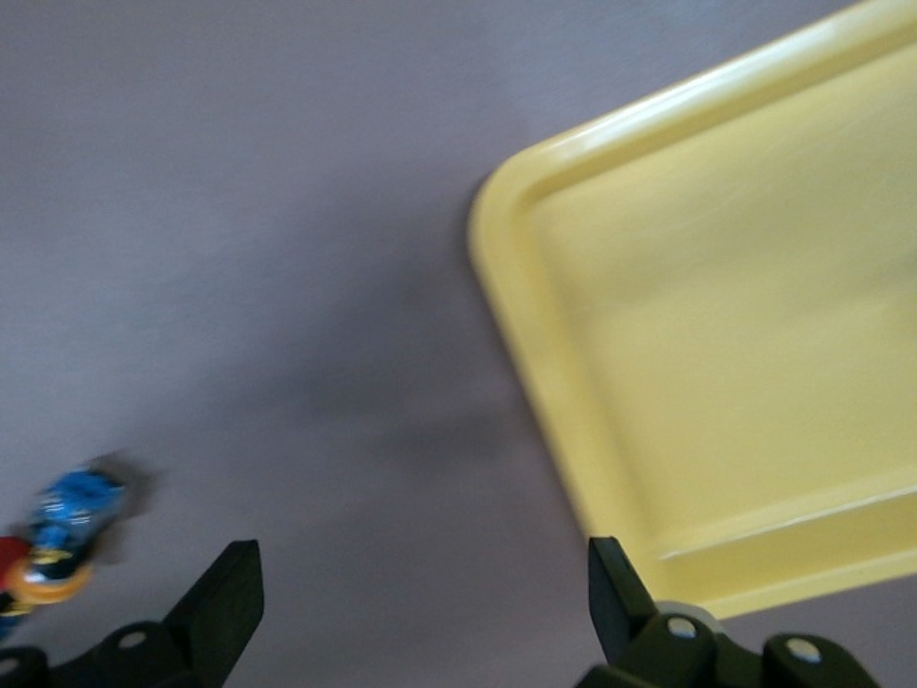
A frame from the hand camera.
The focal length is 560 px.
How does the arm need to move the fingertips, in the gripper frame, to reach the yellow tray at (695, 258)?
Right 12.4 cm, then up 8.9 cm, then forward 11.1 cm.
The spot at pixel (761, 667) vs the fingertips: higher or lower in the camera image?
Lower.
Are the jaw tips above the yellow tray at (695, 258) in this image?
No.
